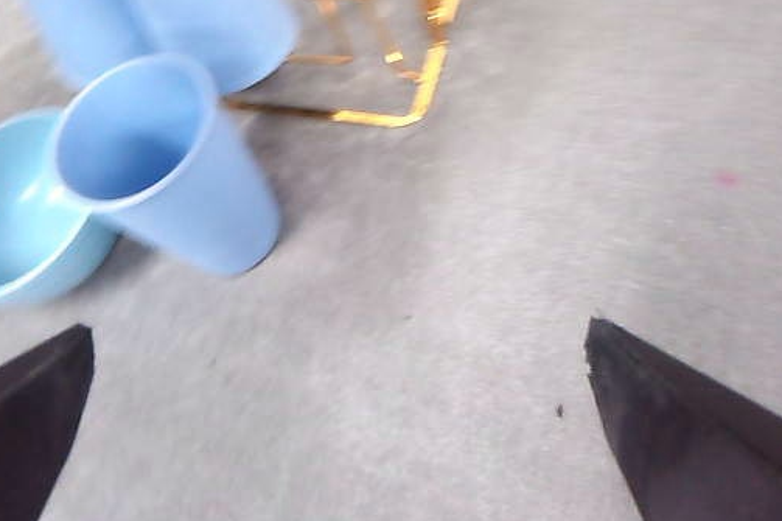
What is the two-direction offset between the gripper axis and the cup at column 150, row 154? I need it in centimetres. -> 10.1 centimetres left, 5.1 centimetres down
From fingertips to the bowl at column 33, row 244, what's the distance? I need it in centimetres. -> 36.2 centimetres
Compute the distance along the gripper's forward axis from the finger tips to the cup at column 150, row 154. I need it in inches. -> 9.6 inches
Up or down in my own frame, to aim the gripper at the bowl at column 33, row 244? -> down
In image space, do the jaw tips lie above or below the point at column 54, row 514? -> above
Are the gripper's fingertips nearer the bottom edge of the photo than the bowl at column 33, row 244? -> yes
